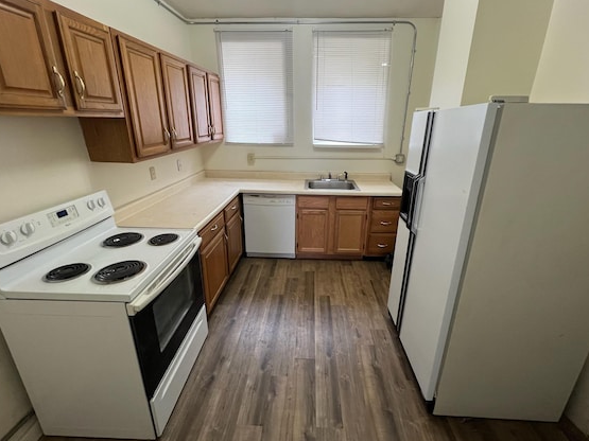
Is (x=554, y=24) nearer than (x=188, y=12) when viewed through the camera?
Yes

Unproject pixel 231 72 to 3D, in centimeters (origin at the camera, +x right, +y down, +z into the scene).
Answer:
(-72, -172, 320)

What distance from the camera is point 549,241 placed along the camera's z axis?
1218 millimetres

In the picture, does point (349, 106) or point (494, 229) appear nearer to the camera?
point (494, 229)

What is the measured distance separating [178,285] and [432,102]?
94.2 inches

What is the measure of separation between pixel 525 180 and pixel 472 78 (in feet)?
3.16

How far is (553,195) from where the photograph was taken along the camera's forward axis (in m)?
1.15

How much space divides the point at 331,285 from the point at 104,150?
219cm

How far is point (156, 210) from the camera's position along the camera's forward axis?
235 cm

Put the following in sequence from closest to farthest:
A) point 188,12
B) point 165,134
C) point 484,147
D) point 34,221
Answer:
point 484,147 → point 34,221 → point 165,134 → point 188,12

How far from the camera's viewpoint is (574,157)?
1.09 meters

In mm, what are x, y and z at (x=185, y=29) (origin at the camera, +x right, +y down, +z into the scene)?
(-1192, -2098, 3016)

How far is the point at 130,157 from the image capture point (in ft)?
5.73

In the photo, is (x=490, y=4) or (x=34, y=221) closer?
(x=34, y=221)

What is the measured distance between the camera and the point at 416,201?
174 cm

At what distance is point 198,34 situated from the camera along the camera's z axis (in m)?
3.08

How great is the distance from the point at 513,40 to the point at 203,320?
2708 millimetres

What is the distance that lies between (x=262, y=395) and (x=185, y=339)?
1.90 ft

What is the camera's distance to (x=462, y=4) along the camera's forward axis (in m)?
1.81

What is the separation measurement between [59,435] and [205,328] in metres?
0.88

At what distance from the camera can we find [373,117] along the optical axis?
128 inches

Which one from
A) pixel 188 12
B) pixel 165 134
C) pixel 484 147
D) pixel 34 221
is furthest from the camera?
pixel 188 12

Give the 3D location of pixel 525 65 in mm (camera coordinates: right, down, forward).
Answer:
(1432, -964, 1684)
